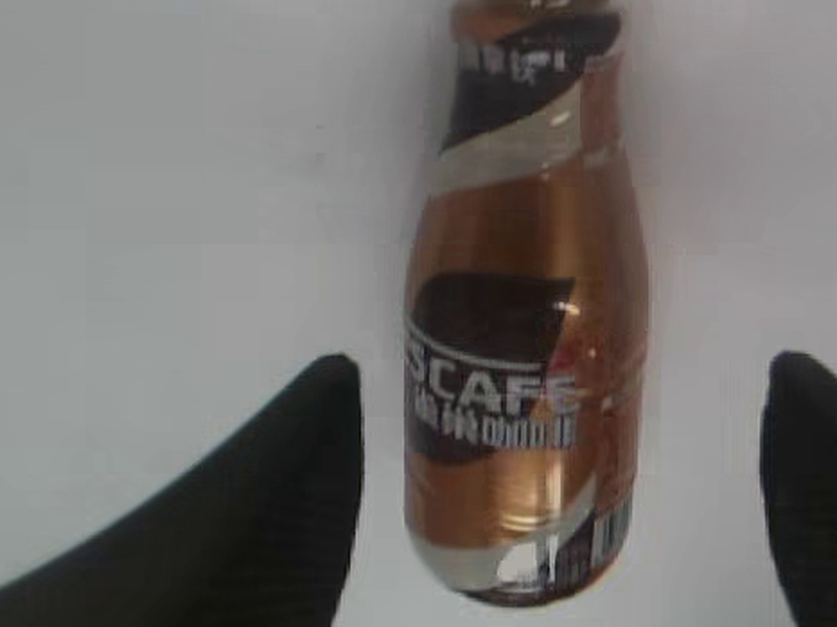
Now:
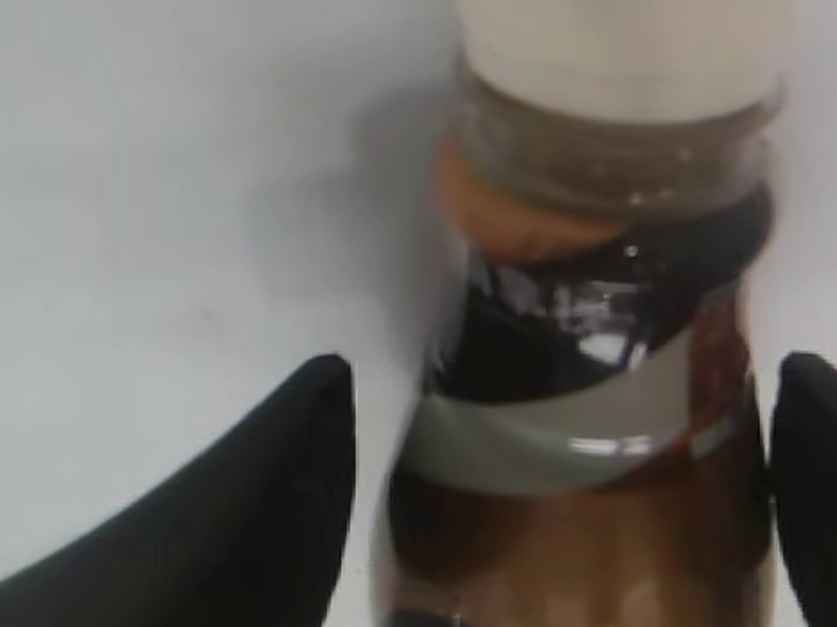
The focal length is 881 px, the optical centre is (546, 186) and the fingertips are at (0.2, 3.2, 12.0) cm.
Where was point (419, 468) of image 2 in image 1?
[435, 190]
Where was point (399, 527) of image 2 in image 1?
[422, 238]
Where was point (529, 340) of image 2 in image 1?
[498, 87]
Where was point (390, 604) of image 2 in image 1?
[416, 287]
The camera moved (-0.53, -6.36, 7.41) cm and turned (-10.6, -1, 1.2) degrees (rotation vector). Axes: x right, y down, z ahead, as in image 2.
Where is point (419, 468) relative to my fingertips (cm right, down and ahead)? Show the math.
Same point in image 1: (435, 190)
Lens distortion: small
Corrected for the turn = (435, 190) rotated by (10.6, 1, -1.2) degrees = (447, 28)
Disparity in y = 28 - 468 = -440 px
Pixels from centre = 28 - 186 = -158 px
Depth = (focal length * move down - pixels from centre * move ahead) / disparity = (881 * (-6.36) - (-158) * 7.41) / (-440) = (-5603.16 - (-1170.78)) / (-440) = -4432.38 / (-440) = 10.1 cm
Right of the camera = (x - centre x) * depth / focal length = (419 - 546) * 10.1 / 881 = -1.5 cm
Down from the camera = (y - centre y) * depth / focal length = (468 - 186) * 10.1 / 881 = 3.2 cm
Offset = (right, down, depth) - fingertips = (-1.5, 3.2, 10.1) - (0.2, 3.2, 12.0) = (-1.7, 0.0, -1.9) cm
Between the fingers? yes
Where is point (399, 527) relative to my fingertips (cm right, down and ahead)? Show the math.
Same point in image 1: (422, 238)
Lens distortion: small
Corrected for the turn = (422, 238) rotated by (10.6, 1, -1.2) degrees = (436, 77)
Disparity in y = 77 - 527 = -450 px
Pixels from centre = 77 - 186 = -109 px
Depth = (focal length * move down - pixels from centre * move ahead) / disparity = (881 * (-6.36) - (-109) * 7.41) / (-450) = (-5603.16 - (-807.69)) / (-450) = -4795.47 / (-450) = 10.7 cm
Right of the camera = (x - centre x) * depth / focal length = (399 - 546) * 10.7 / 881 = -1.8 cm
Down from the camera = (y - centre y) * depth / focal length = (527 - 186) * 10.7 / 881 = 4.1 cm
Offset = (right, down, depth) - fingertips = (-1.8, 4.1, 10.7) - (0.2, 3.2, 12.0) = (-2.0, 0.9, -1.3) cm
Between the fingers? yes
